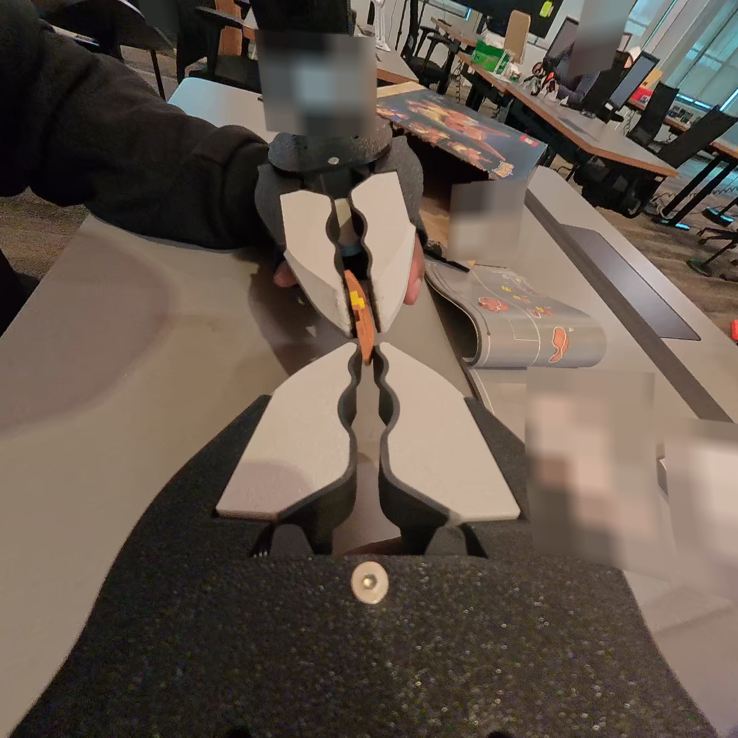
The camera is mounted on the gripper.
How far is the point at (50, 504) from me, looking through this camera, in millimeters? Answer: 148 mm
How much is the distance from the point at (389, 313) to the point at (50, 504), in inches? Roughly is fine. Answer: 7 in
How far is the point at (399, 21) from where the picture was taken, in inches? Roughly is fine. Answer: 148 in
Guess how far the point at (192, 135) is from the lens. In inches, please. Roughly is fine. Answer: 10 in
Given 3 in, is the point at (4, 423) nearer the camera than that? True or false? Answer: false
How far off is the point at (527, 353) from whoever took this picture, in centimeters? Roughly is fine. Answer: 26 cm
